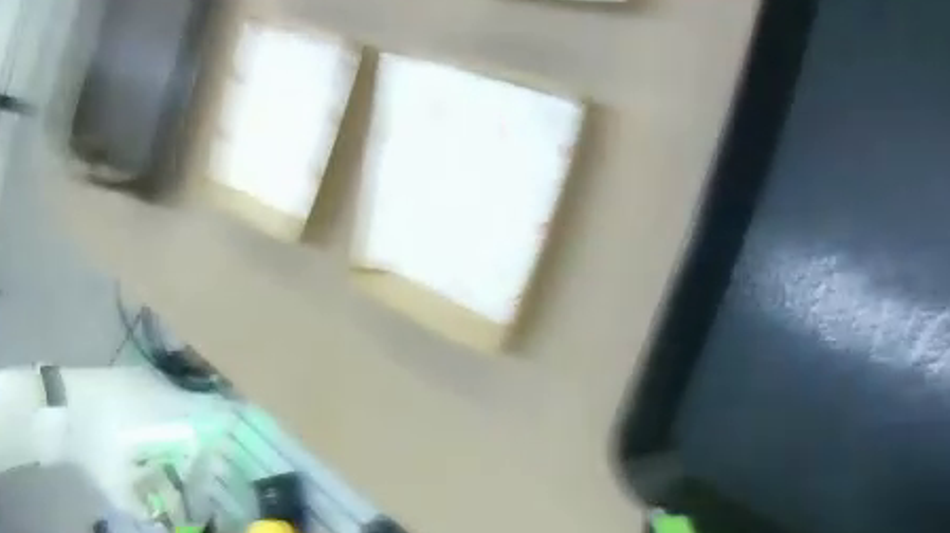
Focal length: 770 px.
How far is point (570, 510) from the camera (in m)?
0.40
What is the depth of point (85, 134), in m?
0.83
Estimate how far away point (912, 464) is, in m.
0.27
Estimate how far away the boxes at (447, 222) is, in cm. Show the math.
Physical span: about 15.0 cm
Endpoints: (420, 323), (486, 77)
Apparent span = sqrt((486 - 420)^2 + (323 - 77)^2) = 255 px
Distance = focal length * physical span / apparent span = 770 * 15.0 / 255 = 45.3 cm
